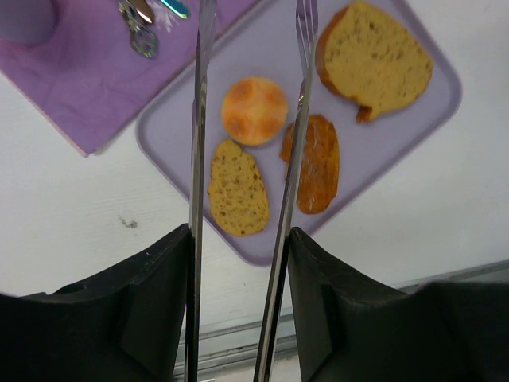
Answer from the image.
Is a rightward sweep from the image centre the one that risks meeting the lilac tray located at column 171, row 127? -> No.
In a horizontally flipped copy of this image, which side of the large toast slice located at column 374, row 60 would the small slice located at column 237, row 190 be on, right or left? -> Right.
